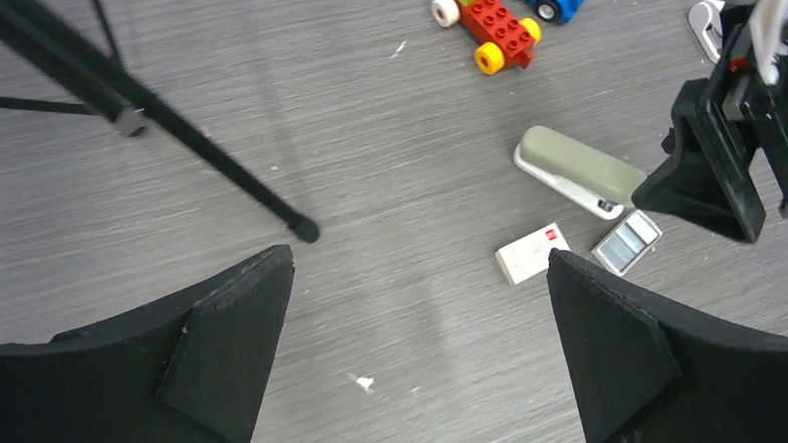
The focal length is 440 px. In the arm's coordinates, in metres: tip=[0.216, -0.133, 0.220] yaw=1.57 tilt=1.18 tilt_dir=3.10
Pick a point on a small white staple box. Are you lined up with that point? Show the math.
Small white staple box: at (523, 256)
Going straight down, the gripper lands at: (393, 304)
Offset right in the picture ≈ 0.103 m
Offset up in the picture ≈ 0.037 m
Picture right, in the arm's axes = (cos(yaw), sin(yaw)) = (cos(1.57), sin(1.57)) = (0.001, 1.000)
Picture up, in the arm's axes = (-sin(yaw), cos(yaw)) = (-1.000, 0.001)
Move = offset right × picture right + offset up × picture up = 0.103 × (0.001, 1.000) + 0.037 × (-1.000, 0.001) = (-0.037, 0.103) m
Target = tip + move = (0.216, -0.133) + (-0.037, 0.103) = (0.179, -0.030) m
Distance to move = √((-0.037)² + 0.103²) = 0.109 m
Lined up (within 0.02 m)? 0.109 ≥ 0.02, so no
